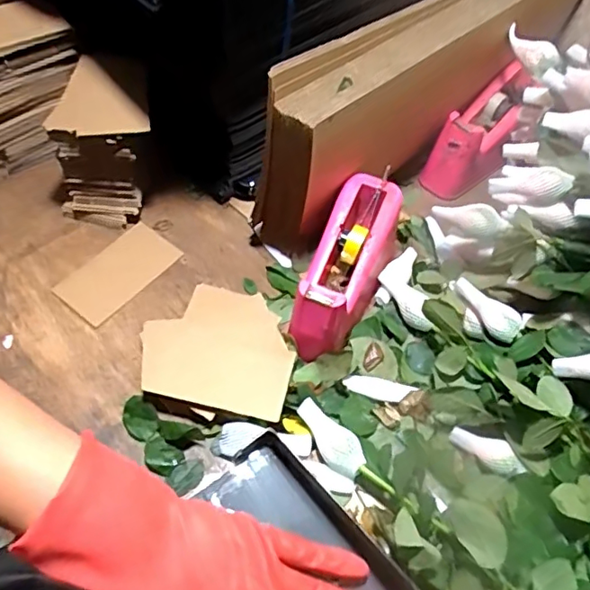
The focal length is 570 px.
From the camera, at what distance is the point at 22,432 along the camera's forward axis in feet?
0.983

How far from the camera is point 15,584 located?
48.7 cm

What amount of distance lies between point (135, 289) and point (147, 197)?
131mm

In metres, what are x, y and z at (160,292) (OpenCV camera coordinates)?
(-0.154, -0.003, 0.647)

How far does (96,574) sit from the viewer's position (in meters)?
0.291

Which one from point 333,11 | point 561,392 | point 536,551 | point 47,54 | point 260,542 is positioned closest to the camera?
point 260,542

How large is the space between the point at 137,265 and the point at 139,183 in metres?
0.102

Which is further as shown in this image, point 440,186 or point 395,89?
point 440,186

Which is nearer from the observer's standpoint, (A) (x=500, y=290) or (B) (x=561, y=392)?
(B) (x=561, y=392)

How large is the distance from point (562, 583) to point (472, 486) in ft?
0.370

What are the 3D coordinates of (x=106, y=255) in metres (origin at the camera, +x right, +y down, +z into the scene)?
(-0.221, -0.046, 0.664)

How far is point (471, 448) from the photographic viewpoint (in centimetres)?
54.9

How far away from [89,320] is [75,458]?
35.0 cm

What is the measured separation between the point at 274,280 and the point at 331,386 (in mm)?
149

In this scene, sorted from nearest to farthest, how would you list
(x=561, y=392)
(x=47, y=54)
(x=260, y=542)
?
(x=260, y=542)
(x=561, y=392)
(x=47, y=54)

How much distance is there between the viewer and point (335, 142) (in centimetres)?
55.5

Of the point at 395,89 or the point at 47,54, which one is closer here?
the point at 395,89

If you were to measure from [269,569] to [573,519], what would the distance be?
0.277 meters

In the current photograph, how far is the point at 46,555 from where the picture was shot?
0.286 m

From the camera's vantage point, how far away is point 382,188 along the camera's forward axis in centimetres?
61.7

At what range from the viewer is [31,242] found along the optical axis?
0.692 meters

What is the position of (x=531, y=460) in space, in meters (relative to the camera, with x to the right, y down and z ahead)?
(0.223, 0.156, 0.532)

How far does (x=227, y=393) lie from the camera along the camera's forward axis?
1.833 feet
